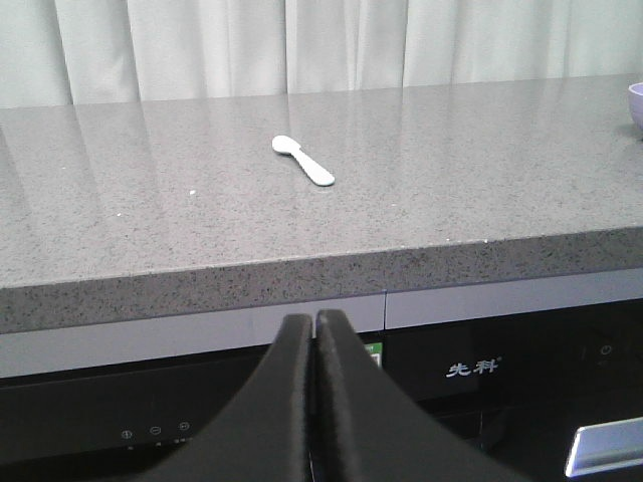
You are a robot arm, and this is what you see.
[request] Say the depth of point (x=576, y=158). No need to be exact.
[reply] I'd say 22 inches.
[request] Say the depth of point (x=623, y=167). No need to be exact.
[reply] I'd say 21 inches.
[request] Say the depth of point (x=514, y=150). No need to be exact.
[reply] I'd say 23 inches.
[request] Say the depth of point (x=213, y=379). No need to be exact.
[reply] I'd say 17 inches.
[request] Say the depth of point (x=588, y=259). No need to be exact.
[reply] I'd say 16 inches.
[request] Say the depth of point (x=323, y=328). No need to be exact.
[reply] I'd say 4 inches.
